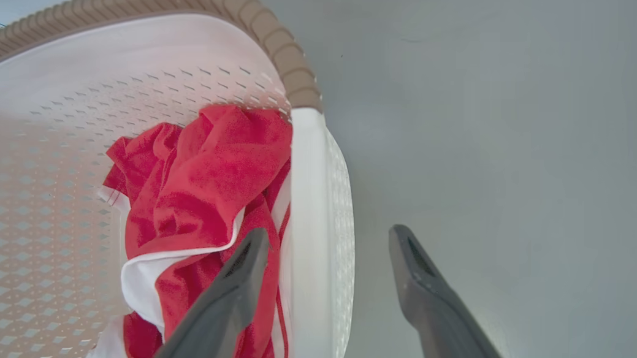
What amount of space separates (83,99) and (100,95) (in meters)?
0.011

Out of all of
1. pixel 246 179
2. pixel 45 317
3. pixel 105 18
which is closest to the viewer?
pixel 105 18

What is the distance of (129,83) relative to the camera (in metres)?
0.163

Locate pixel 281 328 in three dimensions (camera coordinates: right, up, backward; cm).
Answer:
(-2.3, -9.4, -18.7)

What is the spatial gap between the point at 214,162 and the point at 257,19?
0.077 meters

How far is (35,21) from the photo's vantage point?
11.6cm

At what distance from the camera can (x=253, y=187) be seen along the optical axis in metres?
0.152

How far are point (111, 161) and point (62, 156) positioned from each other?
0.108 ft

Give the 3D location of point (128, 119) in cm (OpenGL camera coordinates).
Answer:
(-12.9, 4.0, -20.3)

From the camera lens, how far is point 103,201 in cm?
24.5

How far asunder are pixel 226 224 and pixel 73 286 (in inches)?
6.87

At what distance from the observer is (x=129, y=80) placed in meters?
0.160

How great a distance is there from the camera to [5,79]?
145mm

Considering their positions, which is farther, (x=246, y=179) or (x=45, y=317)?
(x=45, y=317)

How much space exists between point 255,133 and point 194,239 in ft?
0.213

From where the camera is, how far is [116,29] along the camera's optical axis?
114 millimetres

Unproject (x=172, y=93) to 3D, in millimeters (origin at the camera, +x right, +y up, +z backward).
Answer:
(-84, 49, -173)

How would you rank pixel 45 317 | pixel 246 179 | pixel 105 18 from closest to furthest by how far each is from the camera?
pixel 105 18 < pixel 246 179 < pixel 45 317

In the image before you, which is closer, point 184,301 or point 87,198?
point 184,301

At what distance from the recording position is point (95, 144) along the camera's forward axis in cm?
22.3

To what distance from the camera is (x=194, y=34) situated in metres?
0.115

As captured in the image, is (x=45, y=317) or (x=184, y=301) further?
(x=45, y=317)

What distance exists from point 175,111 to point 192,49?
77 mm
